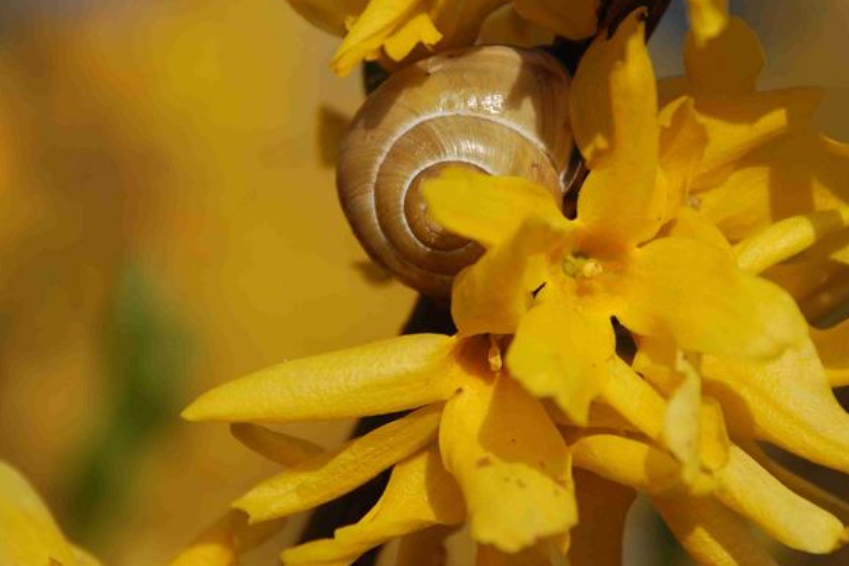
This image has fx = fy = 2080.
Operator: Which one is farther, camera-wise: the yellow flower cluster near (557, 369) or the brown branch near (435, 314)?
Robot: The brown branch
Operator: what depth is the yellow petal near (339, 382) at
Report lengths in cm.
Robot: About 14.7 centimetres
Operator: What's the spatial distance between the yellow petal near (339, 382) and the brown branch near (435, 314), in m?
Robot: About 0.015 metres
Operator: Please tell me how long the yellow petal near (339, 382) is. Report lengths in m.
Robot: About 0.020 metres
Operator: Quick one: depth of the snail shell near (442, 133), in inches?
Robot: About 6.0 inches
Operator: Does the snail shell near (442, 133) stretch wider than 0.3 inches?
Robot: Yes
